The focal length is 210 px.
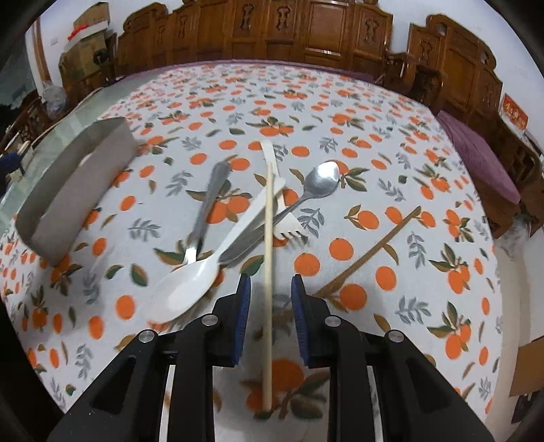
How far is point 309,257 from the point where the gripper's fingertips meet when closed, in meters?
0.045

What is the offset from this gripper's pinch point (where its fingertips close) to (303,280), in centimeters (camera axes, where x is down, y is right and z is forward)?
(0.1, 2.3, 2.0)

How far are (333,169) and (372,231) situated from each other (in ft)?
0.220

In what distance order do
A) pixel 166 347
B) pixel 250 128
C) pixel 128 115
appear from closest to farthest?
1. pixel 166 347
2. pixel 250 128
3. pixel 128 115

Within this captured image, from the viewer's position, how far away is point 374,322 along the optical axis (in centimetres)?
13.0

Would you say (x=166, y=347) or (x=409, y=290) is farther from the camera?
(x=409, y=290)

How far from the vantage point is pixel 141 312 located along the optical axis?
13.1 cm

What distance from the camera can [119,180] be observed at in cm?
20.9

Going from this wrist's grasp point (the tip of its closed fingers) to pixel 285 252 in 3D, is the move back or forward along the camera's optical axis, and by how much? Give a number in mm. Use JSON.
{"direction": "forward", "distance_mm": 32}

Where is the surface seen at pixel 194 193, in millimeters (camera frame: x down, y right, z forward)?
(-35, -74, 193)

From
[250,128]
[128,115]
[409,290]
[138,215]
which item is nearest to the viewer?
[409,290]

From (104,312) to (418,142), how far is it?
1.547 ft

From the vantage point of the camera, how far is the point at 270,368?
11.4cm

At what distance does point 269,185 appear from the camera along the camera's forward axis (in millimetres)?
188

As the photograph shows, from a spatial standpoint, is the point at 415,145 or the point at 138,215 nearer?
the point at 138,215

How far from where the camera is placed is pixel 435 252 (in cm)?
16.1

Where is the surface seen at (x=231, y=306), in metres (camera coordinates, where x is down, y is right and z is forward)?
(0.035, -0.018, 0.090)

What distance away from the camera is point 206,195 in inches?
7.47

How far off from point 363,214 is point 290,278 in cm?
9.4

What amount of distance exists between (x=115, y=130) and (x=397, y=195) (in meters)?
0.339

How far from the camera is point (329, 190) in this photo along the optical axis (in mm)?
189

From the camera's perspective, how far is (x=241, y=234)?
0.541ft

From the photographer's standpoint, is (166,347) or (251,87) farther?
(251,87)

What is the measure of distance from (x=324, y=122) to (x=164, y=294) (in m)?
0.291

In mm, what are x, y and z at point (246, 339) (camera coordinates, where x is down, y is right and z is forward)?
(73, -16, 126)

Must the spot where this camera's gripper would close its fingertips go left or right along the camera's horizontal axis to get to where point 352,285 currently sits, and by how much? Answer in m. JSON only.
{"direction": "right", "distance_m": 0.061}

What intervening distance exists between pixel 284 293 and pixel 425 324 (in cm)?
12.4
